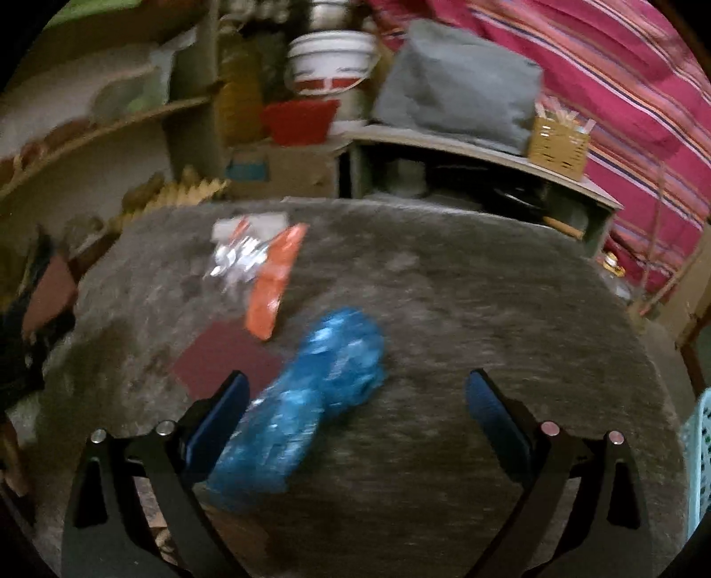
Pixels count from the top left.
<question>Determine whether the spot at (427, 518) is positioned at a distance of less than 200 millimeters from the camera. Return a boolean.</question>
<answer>true</answer>
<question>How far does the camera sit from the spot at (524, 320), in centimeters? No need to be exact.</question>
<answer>20 centimeters</answer>
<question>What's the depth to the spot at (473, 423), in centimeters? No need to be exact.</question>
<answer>14 centimeters</answer>
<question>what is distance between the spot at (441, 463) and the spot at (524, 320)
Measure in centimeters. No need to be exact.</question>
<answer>14 centimeters</answer>
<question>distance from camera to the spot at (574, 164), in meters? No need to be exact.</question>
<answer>0.47 meters</answer>
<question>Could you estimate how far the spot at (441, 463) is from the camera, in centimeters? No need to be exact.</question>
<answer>12 centimeters</answer>
